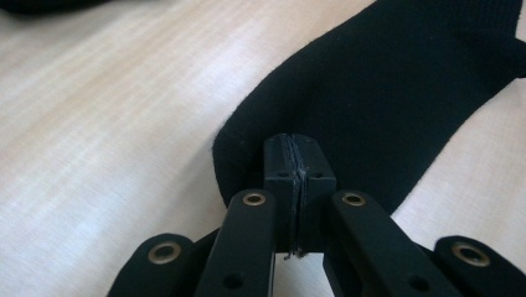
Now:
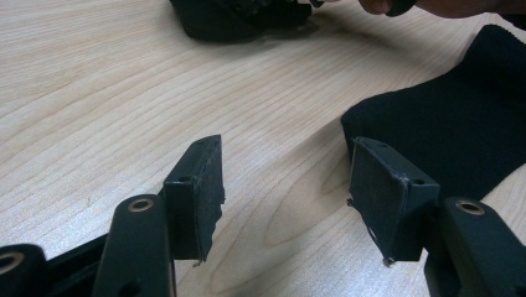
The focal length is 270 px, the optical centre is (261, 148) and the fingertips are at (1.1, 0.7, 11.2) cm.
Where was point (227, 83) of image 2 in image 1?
[81, 75]
